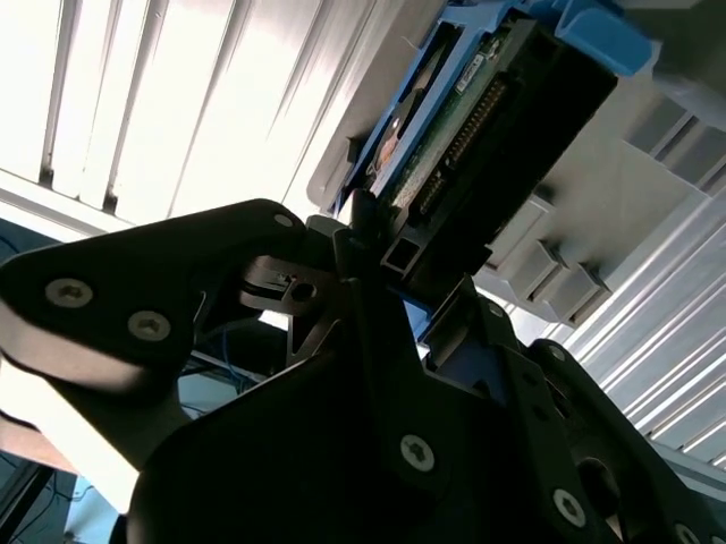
Given pixel x=361, y=226 and pixel x=218, y=363, return the one farther from the camera.
Answer:
pixel x=218, y=363
How far away from the viewer does pixel x=288, y=407 sit, in mm? A rough figure will do.
Answer:
71 mm
Work out which of pixel x=633, y=518 and pixel x=675, y=135 is closer to the camera.
Answer:
pixel x=633, y=518
How far back from the lens is pixel x=132, y=181, in mm? A rough figure will do.
Answer:
280 mm
Could you estimate how far pixel x=104, y=74 is from the camera, in mm? A rough figure will do.
Answer:
247 mm
Estimate the distance that separates pixel x=361, y=226 and pixel x=675, y=135. Give it in mm. A rough figure will do.
Answer:
221 mm
